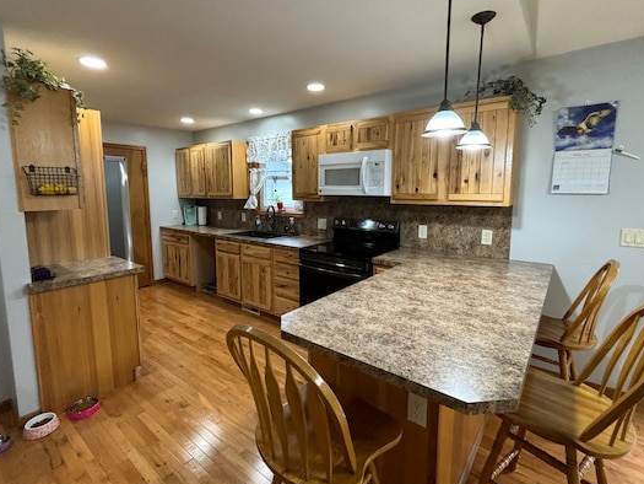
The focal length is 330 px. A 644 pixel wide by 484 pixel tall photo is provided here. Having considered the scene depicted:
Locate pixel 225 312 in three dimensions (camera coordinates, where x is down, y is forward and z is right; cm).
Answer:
(85, 399, -118)

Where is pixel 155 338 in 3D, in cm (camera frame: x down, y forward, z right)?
(95, 328, -166)

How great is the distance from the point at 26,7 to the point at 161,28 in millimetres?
645

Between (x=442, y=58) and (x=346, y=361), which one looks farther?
(x=442, y=58)

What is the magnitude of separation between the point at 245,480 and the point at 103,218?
7.44 feet

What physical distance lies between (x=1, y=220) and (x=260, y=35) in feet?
6.20

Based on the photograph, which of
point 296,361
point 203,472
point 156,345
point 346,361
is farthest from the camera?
point 156,345

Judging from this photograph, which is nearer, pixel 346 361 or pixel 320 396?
pixel 320 396

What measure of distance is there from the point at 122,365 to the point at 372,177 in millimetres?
2502

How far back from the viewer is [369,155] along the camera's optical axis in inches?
115

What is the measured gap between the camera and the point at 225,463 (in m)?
1.82

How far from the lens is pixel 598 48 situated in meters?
2.18

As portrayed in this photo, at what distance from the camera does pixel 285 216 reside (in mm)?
4247

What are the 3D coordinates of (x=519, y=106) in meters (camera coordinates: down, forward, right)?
(-0.95, 2.28, 1.38)

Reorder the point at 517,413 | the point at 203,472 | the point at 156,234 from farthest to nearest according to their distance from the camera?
the point at 156,234 > the point at 203,472 > the point at 517,413

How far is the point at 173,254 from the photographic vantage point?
4.90 meters

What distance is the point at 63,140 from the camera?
6.83 ft

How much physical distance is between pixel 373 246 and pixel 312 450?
2.35m

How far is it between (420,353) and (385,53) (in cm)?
206

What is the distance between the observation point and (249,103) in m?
3.60

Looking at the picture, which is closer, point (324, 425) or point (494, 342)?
point (324, 425)

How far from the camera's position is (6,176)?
187 centimetres

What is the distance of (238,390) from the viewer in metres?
2.46
